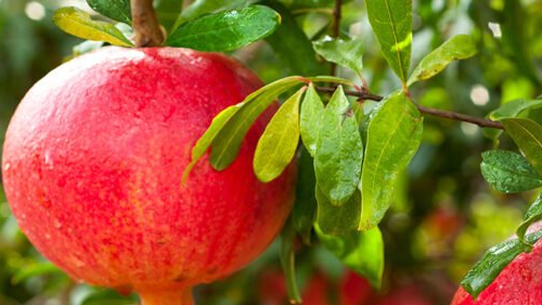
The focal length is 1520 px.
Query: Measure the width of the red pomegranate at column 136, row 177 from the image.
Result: about 0.089 meters
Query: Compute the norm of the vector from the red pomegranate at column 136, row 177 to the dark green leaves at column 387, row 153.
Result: about 0.083 meters
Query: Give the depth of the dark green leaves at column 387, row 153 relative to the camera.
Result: about 0.465 meters
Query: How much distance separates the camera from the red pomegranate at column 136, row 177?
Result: about 0.486 meters
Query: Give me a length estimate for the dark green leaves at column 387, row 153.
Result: about 0.043 meters
